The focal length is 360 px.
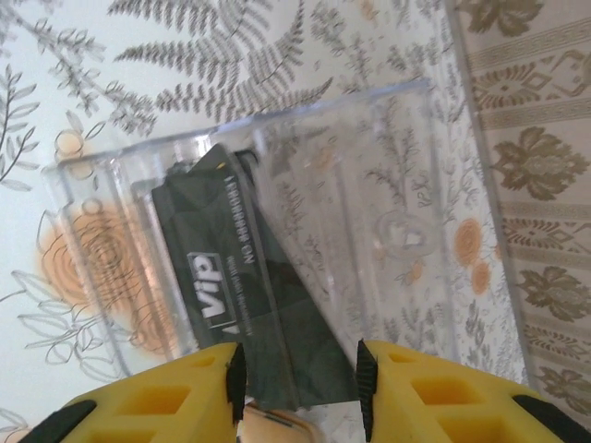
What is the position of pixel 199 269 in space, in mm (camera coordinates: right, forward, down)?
(-34, 125, 17)

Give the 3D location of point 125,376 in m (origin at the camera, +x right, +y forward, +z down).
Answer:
(-0.077, 0.159, 0.069)

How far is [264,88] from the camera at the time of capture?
0.605 feet

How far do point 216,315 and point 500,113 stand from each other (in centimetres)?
29.8

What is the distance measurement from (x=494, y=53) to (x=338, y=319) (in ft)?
0.800

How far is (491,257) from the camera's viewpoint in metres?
0.323

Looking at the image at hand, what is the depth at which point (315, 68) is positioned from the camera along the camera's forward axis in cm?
20.0

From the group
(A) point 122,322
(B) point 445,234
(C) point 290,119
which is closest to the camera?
(A) point 122,322

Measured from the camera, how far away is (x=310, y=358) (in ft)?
0.359

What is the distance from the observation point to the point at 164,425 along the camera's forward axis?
0.188ft

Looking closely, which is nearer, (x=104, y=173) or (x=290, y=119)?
(x=104, y=173)

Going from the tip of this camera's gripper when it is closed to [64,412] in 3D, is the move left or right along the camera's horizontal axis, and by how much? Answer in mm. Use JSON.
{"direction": "left", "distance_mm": 41}

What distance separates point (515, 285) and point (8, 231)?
43.6 centimetres

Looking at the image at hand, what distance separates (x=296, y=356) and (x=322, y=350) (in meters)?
0.011

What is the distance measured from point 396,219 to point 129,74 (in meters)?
0.180

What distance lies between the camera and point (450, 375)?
0.071 metres

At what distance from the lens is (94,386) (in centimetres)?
15.2

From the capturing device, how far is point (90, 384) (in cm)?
15.1

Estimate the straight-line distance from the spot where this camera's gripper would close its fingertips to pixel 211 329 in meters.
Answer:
0.051

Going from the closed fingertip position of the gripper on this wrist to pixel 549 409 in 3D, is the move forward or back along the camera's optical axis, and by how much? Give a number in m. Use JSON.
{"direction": "back", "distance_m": 0.034}

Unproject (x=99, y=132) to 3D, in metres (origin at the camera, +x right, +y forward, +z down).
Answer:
(-0.081, 0.146, -0.036)

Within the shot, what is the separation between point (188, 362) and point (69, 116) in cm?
11.5

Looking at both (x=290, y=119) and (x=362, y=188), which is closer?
(x=290, y=119)

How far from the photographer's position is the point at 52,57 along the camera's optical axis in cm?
13.5

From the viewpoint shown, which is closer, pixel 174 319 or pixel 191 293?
pixel 191 293

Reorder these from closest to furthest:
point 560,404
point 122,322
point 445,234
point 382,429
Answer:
1. point 382,429
2. point 122,322
3. point 445,234
4. point 560,404

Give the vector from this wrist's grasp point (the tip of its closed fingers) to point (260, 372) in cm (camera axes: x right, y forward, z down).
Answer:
(-1.4, 3.0, 1.6)
